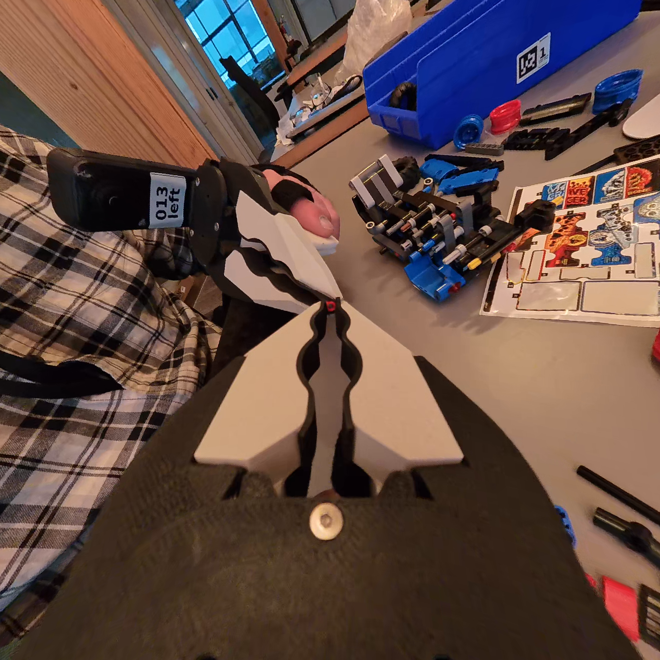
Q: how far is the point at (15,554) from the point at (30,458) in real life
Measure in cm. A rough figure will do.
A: They're about 5 cm apart.
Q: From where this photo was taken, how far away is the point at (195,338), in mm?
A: Approximately 306 mm.
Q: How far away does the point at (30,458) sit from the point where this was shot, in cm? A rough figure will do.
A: The camera is 18 cm from the point at (30,458).
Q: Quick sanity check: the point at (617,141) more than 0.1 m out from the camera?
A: yes
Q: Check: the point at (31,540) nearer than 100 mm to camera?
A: no
